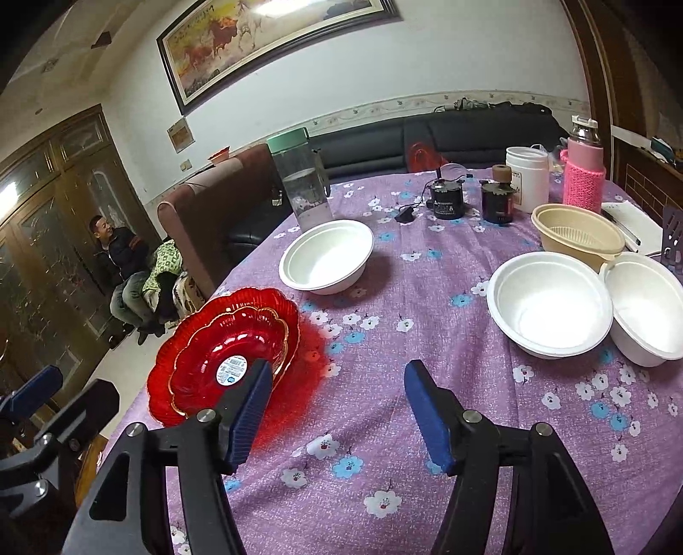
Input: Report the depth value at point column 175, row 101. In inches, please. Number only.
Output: 61.4
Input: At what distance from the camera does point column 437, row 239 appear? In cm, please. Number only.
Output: 37.2
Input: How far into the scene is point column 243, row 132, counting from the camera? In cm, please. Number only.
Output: 171.0
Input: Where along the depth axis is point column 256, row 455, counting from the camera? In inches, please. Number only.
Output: 7.7
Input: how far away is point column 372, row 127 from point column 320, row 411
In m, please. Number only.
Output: 1.589
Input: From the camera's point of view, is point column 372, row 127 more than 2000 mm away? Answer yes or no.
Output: no
